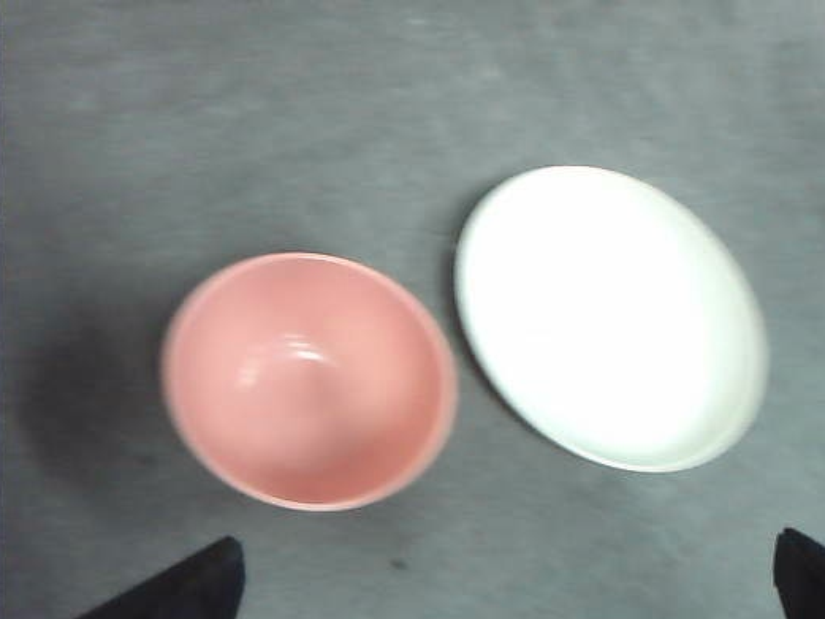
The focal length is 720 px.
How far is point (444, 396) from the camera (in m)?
0.35
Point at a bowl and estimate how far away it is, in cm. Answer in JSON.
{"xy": [312, 388], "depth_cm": 36.5}
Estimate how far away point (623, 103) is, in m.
0.54
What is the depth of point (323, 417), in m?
0.36
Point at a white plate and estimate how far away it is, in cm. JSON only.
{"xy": [612, 317], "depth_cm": 45.2}
